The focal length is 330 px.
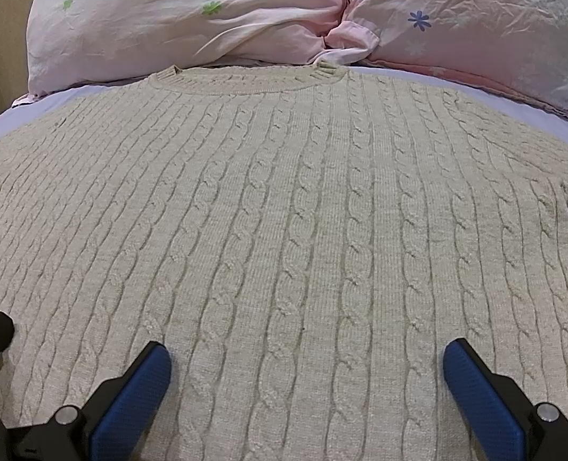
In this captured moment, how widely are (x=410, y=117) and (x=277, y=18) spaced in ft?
0.664

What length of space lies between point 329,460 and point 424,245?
9.9 cm

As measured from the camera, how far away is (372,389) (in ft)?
0.312

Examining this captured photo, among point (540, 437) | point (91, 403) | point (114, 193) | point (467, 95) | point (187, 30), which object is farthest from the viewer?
point (187, 30)

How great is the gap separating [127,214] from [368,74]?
0.843ft

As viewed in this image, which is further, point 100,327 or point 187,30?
point 187,30

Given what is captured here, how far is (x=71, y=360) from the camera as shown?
104 mm

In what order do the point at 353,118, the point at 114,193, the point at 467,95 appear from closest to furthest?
the point at 114,193, the point at 353,118, the point at 467,95

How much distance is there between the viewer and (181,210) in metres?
0.163

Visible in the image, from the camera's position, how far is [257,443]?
0.085m

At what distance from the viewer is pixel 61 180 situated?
204 millimetres

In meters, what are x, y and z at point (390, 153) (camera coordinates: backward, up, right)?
(-0.191, 0.049, 0.065)

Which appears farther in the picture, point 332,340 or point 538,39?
point 538,39

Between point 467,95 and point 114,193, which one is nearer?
point 114,193

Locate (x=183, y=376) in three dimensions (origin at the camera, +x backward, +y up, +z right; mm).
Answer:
(-101, -49, -36)

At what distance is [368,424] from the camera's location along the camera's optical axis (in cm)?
8.7

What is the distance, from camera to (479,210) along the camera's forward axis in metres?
0.149

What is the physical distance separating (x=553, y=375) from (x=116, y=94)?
443mm

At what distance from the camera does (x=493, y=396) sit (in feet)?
0.214

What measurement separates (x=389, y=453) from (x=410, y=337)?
0.043 metres

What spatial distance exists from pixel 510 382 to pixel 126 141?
0.272m

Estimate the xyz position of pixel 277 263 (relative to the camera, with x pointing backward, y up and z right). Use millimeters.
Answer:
(-135, -14, -3)

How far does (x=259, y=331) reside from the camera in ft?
0.371
